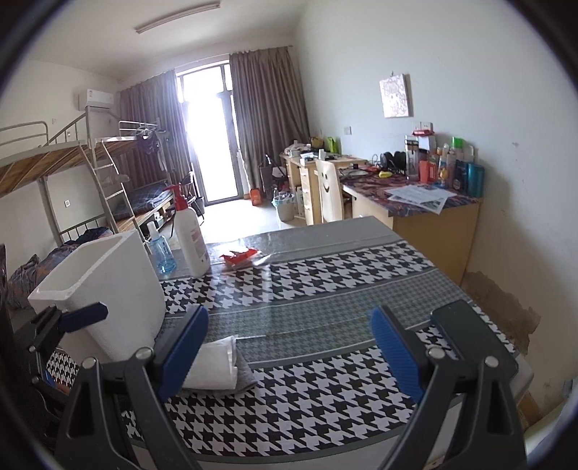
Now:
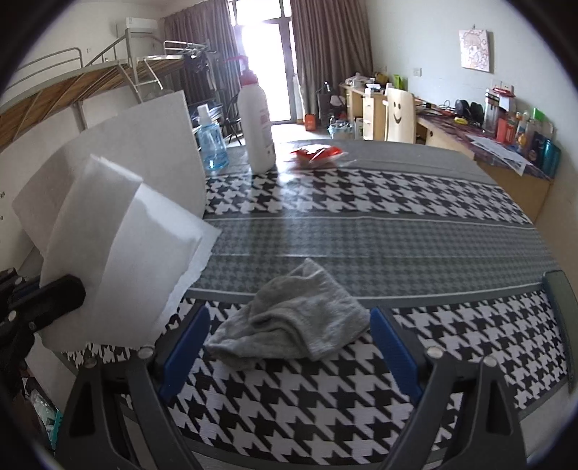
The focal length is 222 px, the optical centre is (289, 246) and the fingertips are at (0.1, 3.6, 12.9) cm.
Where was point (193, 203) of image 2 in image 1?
[153, 317]
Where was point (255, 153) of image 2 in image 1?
[192, 262]
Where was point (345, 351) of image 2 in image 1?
[248, 392]
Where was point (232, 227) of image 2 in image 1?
[181, 324]
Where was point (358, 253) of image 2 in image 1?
[259, 334]
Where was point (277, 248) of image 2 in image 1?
[209, 336]
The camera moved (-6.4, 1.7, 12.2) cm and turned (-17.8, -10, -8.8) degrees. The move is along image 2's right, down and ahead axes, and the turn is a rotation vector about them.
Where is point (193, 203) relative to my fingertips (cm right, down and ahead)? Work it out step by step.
In image 1: (153, 317)
Lens distortion: too large to triangulate
Depth ≈ 22.6 cm
Right of the camera ≈ -10.7 cm
Down from the camera ≈ -4.7 cm
Offset = (right, down, depth) - fingertips = (-10.7, -4.7, 22.6) - (0.1, 3.6, 12.9) = (-10.8, -8.3, 9.7) cm
Between the fingers? no
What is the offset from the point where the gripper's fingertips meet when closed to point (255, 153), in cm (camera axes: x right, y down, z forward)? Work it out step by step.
In image 1: (192, 262)
Lens distortion: too large to triangulate
Depth ≈ 31.9 cm
Right of the camera ≈ -5.3 cm
Down from the camera ≈ -14.4 cm
Offset = (right, down, depth) - fingertips = (-5.3, -14.4, 31.9) - (0.1, 3.6, 12.9) = (-5.4, -18.0, 19.0) cm
Between the fingers? no
